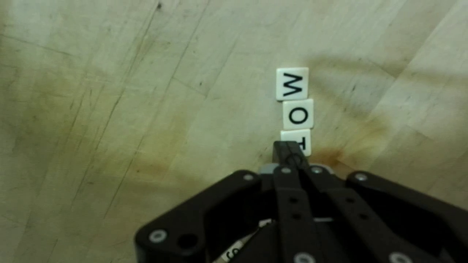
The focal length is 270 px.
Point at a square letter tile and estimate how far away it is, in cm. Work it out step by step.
Pixel: (291, 76)
Opposite edges: (276, 84), (308, 84)
Apparent size = 308 - 276 = 32 px
True size ≈ 1.9 cm
Distance from the camera = focal length × true size / apparent size = 270 × 1.9 / 32 = 16.0 cm
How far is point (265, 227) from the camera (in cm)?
9.3
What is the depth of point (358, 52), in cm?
15.5
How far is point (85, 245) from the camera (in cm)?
20.2
